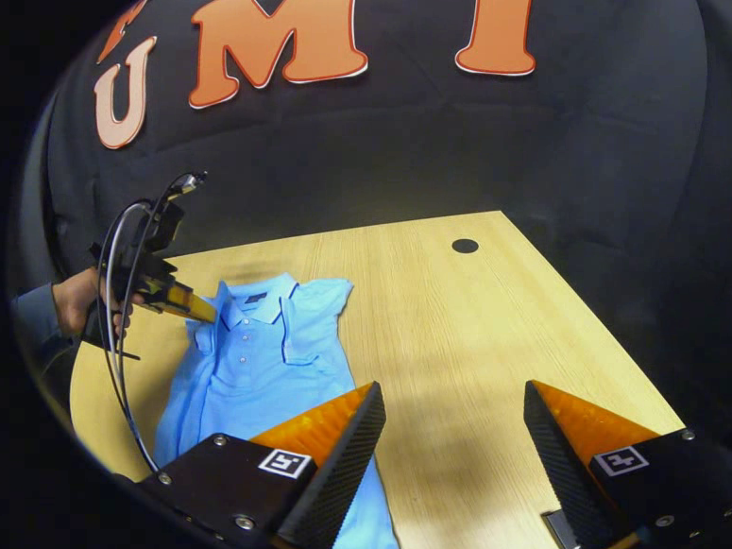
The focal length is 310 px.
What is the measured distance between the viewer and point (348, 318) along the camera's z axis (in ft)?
1.45

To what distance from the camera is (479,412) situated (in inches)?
11.04

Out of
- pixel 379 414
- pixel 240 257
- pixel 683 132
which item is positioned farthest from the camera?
pixel 240 257

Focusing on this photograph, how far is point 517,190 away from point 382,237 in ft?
1.03

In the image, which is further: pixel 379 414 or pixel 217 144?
pixel 217 144

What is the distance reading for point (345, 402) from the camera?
13.2 centimetres

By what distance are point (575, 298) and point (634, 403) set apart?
0.21 m

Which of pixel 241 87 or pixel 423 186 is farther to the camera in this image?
pixel 423 186

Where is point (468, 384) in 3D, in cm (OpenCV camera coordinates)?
(11.0, 14.6, 31.4)

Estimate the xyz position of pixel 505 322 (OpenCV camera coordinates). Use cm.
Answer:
(18.6, 7.7, 37.5)

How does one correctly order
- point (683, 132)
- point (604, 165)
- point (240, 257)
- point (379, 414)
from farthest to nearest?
point (240, 257)
point (604, 165)
point (683, 132)
point (379, 414)

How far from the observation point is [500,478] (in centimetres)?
21.1

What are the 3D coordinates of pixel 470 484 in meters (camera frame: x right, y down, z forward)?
(0.080, 0.234, 0.215)

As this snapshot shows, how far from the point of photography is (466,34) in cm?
33.1

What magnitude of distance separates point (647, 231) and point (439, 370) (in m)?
0.55

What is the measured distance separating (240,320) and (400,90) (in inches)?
19.77

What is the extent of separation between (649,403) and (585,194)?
503 mm

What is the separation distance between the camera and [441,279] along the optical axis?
477 millimetres

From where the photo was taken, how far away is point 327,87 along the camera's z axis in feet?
1.39

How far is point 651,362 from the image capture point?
1.582 ft

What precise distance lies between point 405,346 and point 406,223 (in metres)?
0.36

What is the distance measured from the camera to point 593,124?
398 millimetres

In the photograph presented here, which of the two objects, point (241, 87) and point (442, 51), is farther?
point (241, 87)
